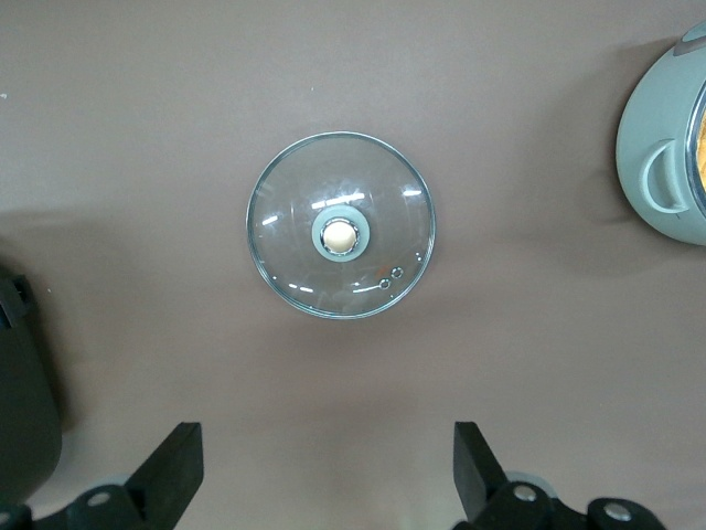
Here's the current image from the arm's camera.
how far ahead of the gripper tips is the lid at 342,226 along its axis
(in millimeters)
Approximately 352 mm
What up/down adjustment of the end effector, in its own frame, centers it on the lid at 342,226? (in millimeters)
82 mm up
